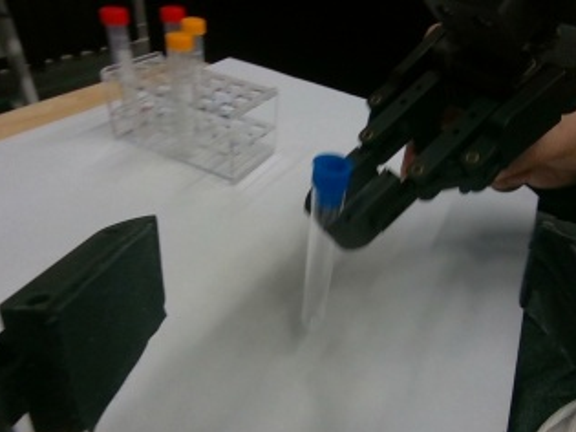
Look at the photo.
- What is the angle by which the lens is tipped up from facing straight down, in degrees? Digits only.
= 52
